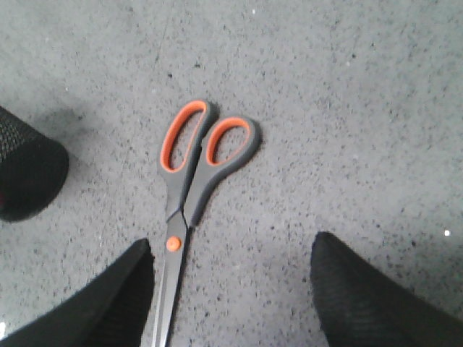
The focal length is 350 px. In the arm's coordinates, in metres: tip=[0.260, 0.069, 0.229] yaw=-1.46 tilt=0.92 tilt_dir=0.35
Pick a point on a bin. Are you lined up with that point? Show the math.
Bin: pixel (25, 174)
Spot straight below the gripper: (295, 310)
Error right in the image ≈ -0.200 m
Error up in the image ≈ 0.112 m
Image right, in the arm's axes = (cos(yaw), sin(yaw)) = (cos(-1.46), sin(-1.46)) = (0.111, -0.994)
Image up, in the arm's axes = (-sin(yaw), cos(yaw)) = (0.994, 0.111)
Move = error right * image right + error up * image up = -0.200 * (0.111, -0.994) + 0.112 * (0.994, 0.111) = (0.089, 0.211) m
Goal = tip + move = (0.260, 0.069) + (0.089, 0.211) = (0.349, 0.280) m
Length of the move = sqrt(0.089^2 + 0.211^2) = 0.229 m
Lined up (within 0.02 m)? 0.229 >= 0.02, so no
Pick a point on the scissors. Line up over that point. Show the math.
Scissors: pixel (190, 188)
Spot straight below the gripper: (295, 310)
Error right in the image ≈ -0.064 m
Error up in the image ≈ 0.085 m
Image right, in the arm's axes = (cos(yaw), sin(yaw)) = (cos(-1.46), sin(-1.46)) = (0.111, -0.994)
Image up, in the arm's axes = (-sin(yaw), cos(yaw)) = (0.994, 0.111)
Move = error right * image right + error up * image up = -0.064 * (0.111, -0.994) + 0.085 * (0.994, 0.111) = (0.077, 0.073) m
Goal = tip + move = (0.260, 0.069) + (0.077, 0.073) = (0.337, 0.142) m
Length of the move = sqrt(0.077^2 + 0.073^2) = 0.106 m
Already lined up (within 0.02 m)? 0.106 >= 0.02, so no
